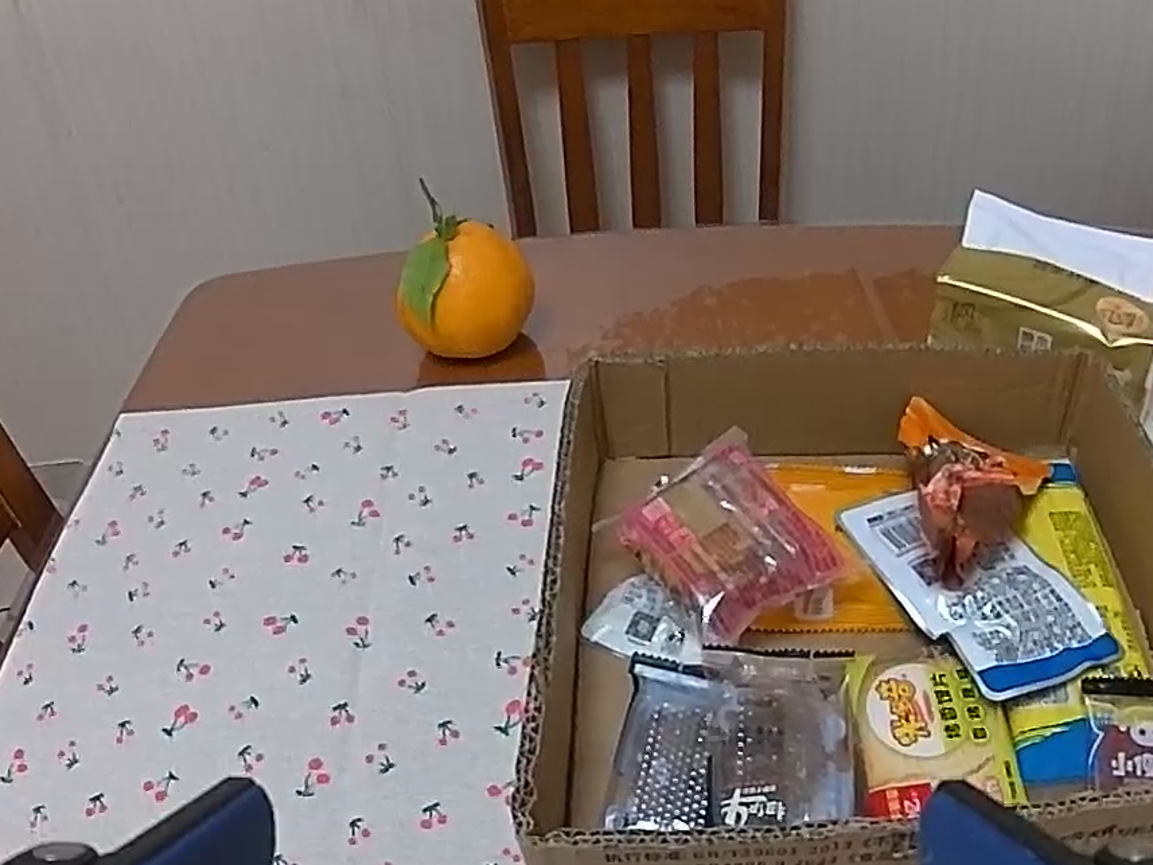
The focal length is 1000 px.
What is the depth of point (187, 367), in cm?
61.2
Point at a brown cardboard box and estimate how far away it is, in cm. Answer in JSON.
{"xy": [634, 416], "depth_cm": 47.3}
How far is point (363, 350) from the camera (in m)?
0.602
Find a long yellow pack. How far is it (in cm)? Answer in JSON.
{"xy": [1052, 731], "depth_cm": 33.6}
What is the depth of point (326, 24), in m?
1.141
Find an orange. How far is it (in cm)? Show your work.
Pixel: (462, 281)
Edge pixels: (440, 355), (490, 226)
Size in the image = sqrt((490 - 440)**2 + (355 - 226)**2) = 138 px
Physical size ~ 8.0 cm
Distance = focal length * physical size / size in the image = 1000 * 8.0 / 138 = 58.0 cm
